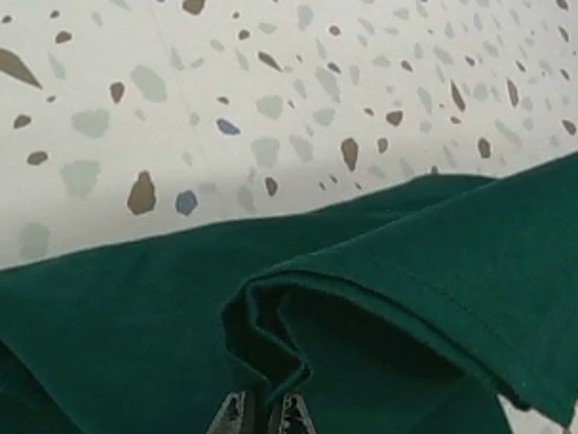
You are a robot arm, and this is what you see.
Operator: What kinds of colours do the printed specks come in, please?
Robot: Brown, pale grey-green and blue.
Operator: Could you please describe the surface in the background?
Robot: It is a pale surface with a scattered, terrazzo-like print.
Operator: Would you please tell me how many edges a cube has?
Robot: A cube has twelve edges.
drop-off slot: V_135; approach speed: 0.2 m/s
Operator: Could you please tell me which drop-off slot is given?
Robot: The drop-off slot given is V_135.
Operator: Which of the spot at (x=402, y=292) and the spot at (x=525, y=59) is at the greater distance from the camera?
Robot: spot at (x=525, y=59)
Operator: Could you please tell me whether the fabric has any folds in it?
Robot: Yes, it is folded.
